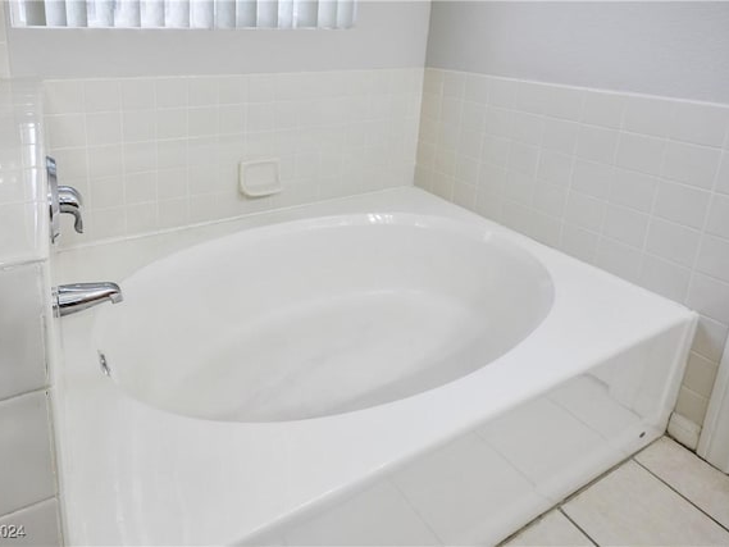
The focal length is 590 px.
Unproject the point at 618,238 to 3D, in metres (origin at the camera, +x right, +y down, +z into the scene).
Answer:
(0.74, -0.10, 1.74)

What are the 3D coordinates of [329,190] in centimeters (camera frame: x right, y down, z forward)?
(-13, -31, 218)

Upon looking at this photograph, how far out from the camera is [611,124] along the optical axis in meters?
1.68

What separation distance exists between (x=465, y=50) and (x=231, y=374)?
137 cm

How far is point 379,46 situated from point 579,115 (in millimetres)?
757

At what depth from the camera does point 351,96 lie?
6.88ft

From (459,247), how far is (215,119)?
2.98 ft

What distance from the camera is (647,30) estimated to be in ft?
5.15

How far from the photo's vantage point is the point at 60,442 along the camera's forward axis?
0.61 meters

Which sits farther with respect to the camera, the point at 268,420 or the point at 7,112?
the point at 268,420

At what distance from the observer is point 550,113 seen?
1.85 metres

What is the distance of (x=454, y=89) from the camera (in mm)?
2159

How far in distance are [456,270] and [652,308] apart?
2.21 ft

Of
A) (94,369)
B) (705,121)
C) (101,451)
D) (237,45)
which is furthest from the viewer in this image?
(237,45)

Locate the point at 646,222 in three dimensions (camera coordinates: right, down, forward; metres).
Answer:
(0.79, -0.14, 1.66)

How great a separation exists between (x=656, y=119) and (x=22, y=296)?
158 centimetres

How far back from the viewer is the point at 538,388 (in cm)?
122

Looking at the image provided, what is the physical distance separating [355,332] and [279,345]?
0.26 meters

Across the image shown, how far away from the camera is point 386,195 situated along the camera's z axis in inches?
90.2

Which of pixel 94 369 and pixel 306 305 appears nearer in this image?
pixel 94 369

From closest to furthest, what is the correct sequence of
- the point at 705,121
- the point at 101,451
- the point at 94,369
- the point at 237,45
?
the point at 101,451, the point at 94,369, the point at 705,121, the point at 237,45

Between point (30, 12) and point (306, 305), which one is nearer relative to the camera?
point (30, 12)

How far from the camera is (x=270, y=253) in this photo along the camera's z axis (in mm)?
1890
